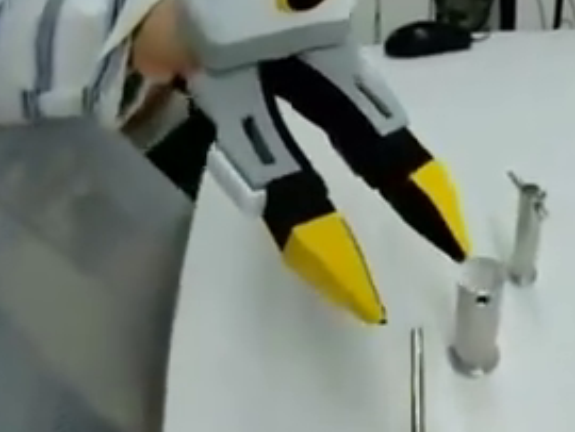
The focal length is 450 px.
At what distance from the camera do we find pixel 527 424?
0.17 m

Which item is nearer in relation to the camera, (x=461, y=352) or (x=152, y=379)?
(x=461, y=352)

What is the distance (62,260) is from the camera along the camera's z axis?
0.26 metres

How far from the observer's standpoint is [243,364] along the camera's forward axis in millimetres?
241

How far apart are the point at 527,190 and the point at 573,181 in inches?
4.98

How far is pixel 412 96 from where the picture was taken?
0.43m

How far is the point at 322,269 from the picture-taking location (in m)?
0.17

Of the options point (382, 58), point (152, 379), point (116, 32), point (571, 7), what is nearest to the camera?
point (116, 32)

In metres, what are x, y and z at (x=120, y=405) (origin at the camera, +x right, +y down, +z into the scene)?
(-0.107, 0.108, 0.245)

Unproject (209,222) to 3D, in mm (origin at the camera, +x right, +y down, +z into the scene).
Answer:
(-61, 4, 350)

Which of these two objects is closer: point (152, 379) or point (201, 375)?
point (201, 375)

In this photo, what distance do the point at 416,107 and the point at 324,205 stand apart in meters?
0.27

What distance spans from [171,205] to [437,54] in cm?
36.1

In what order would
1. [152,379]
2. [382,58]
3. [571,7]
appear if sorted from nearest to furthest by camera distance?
[152,379], [382,58], [571,7]

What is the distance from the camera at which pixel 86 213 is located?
292mm

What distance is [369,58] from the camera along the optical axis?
1.751 feet

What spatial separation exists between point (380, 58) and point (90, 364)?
459mm

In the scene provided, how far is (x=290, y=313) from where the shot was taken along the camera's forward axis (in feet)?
0.85

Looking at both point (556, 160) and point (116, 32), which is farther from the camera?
point (556, 160)

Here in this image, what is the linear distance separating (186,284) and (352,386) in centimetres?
14.1

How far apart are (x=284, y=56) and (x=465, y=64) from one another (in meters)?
0.35

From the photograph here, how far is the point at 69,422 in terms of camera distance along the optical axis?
0.21 m

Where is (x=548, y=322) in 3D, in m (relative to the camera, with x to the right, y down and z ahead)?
(0.136, 0.056, 0.206)
